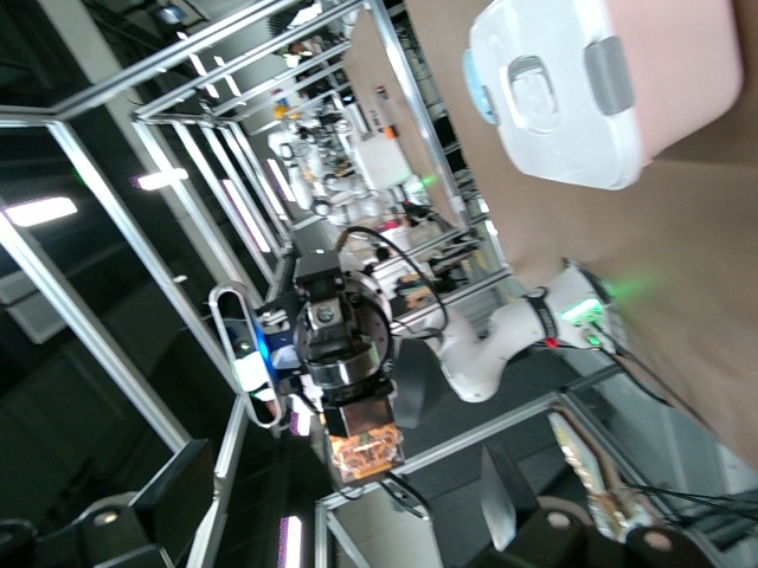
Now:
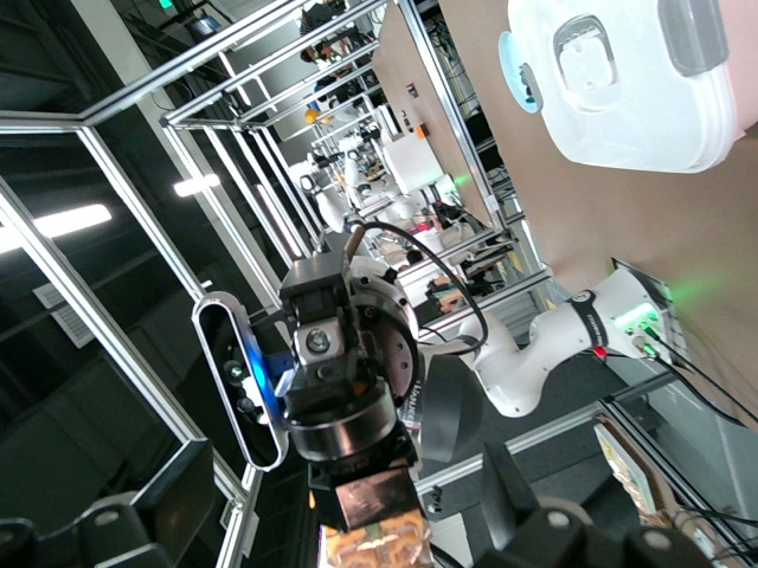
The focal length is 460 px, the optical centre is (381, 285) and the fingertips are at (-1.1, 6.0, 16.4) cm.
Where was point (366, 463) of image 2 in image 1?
[360, 391]
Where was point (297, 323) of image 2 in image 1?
[308, 302]
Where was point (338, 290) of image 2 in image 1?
[337, 279]
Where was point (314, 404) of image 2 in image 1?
[326, 352]
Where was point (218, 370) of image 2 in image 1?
[231, 345]
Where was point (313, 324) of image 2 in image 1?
[320, 302]
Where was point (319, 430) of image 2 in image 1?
[328, 368]
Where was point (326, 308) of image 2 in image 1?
[329, 291]
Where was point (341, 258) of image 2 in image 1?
[336, 255]
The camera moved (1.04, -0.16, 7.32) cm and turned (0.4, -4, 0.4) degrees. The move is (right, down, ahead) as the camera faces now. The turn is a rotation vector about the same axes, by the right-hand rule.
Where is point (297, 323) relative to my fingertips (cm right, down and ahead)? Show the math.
In image 1: (308, 302)
Lens distortion: small
Without the rotation = (308, 302) rotated by (-0.4, 4, -0.4) degrees = (341, 305)
Disparity in x = 341 - 297 = 44 px
Pixels from centre = 341 - 381 = -40 px
Depth = (focal length * move right - pixels from centre * move ahead) / disparity = (460 * 1.04 - (-40) * 7.32) / 44 = (478.4 - (-292.8)) / 44 = 771.2 / 44 = 17.5 cm
Right of the camera = (x - centre x) * depth / focal length = (297 - 381) * 17.5 / 460 = -3.2 cm
Down from the camera = (y - centre y) * depth / focal length = (323 - 285) * 17.5 / 460 = 1.4 cm
From the fingertips = (right, down, depth) - fingertips = (-3.2, 1.4, 17.5) - (-1.1, 6.0, 16.4) = (-2.1, -4.6, 1.1) cm
Between the fingers? no
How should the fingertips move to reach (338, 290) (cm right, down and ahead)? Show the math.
In image 1: (337, 279)
Lens distortion: small
Without the rotation = (337, 279) rotated by (-0.4, 4, -0.4) degrees = (369, 282)
Disparity in x = 369 - 338 = 31 px
Pixels from centre = 369 - 381 = -12 px
Depth = (focal length * move right - pixels from centre * move ahead) / disparity = (460 * 1.04 - (-12) * 7.32) / 31 = (478.4 - (-87.84)) / 31 = 566.24 / 31 = 18.3 cm
Right of the camera = (x - centre x) * depth / focal length = (338 - 381) * 18.3 / 460 = -1.7 cm
Down from the camera = (y - centre y) * depth / focal length = (290 - 285) * 18.3 / 460 = 0.2 cm
From the fingertips = (right, down, depth) - fingertips = (-1.7, 0.2, 18.3) - (-1.1, 6.0, 16.4) = (-0.6, -5.8, 1.9) cm
Between the fingers? no
